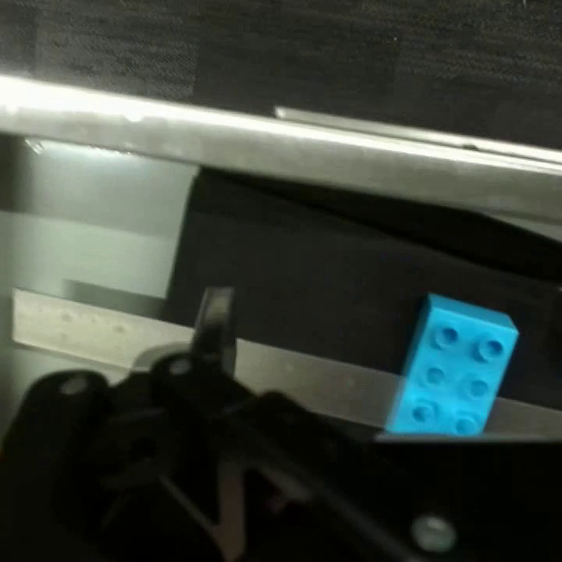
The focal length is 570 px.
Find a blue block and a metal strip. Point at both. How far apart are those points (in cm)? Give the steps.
Blue block: at (462, 346), depth ≈ 25.7 cm
Metal strip: at (77, 330), depth ≈ 29.6 cm
Offset in the image plane ≈ 18.7 cm
Depth offset = 29.6 − 25.7 = 3.9 cm
Straight-line distance = √(offset in the image plane² + depth offset²) = √(18.7² + 3.9²) = 19.1 cm
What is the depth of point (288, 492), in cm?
8.2
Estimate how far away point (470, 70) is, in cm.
95.5
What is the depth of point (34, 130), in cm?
22.6
